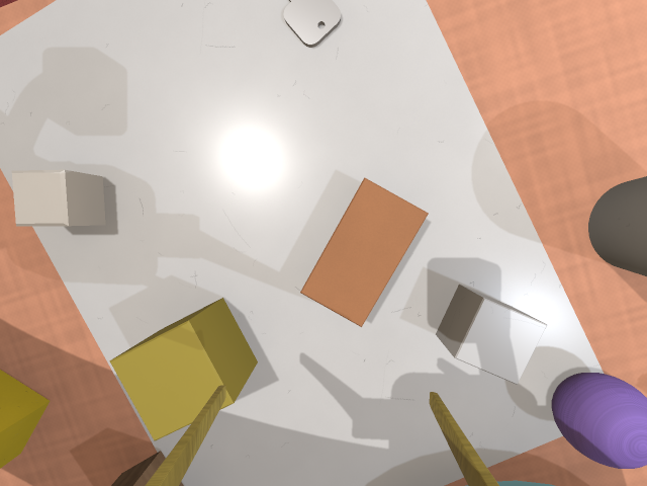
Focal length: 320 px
If you measured straight from the key seen at (x=311, y=18) to the block seen at (x=364, y=252) with a ruler, what would you get, in cm? Leave out the unit.
Answer:
13.0
Tell me how far into the scene the cube seen at (x=489, y=334) sits, measured from the camera. Give it in cm. Leave out the unit.
Answer:
15.0
depth from camera for the key seen at (x=311, y=18)
Give it in cm. Leave out the unit.
Answer:
17.2
If I'm looking through this camera, how far away is the block seen at (x=364, y=252), in cm? Leave out the unit.
Answer:
16.0
When you look at this picture and think about how far things are from the camera, which would you say is nearer, the ball seen at (x=603, y=419) or the spot at pixel (x=534, y=240)?
Answer:
ball seen at (x=603, y=419)
